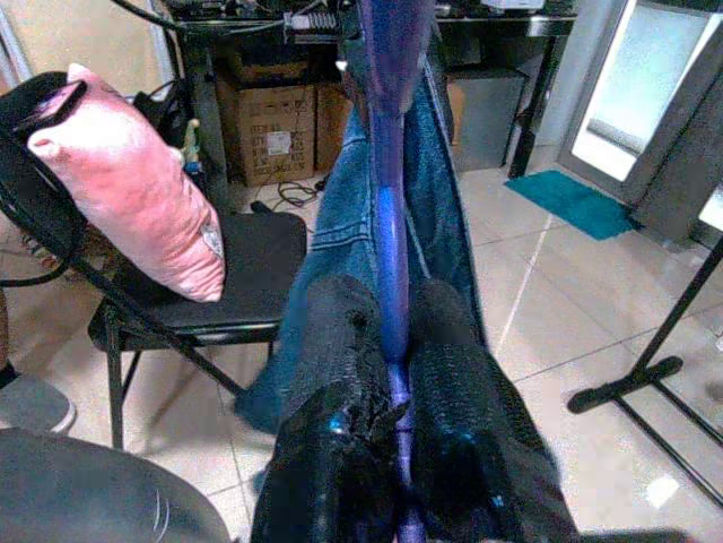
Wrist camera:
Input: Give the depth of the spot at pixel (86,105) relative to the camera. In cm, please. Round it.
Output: 64 cm
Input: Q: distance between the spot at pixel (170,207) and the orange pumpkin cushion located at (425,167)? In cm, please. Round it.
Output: not in this picture
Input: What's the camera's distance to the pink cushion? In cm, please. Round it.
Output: 66 cm
